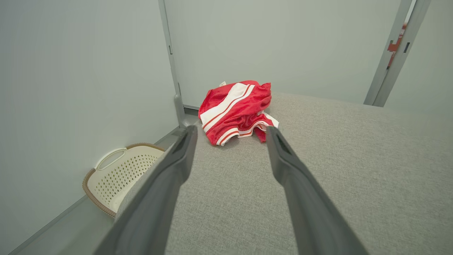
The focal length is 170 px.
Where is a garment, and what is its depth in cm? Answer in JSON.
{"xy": [237, 111], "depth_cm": 33.8}
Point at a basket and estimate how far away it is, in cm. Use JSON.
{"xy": [119, 173], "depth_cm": 63.2}
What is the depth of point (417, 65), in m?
0.59
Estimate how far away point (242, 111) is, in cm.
32.8
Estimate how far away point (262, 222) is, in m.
0.21
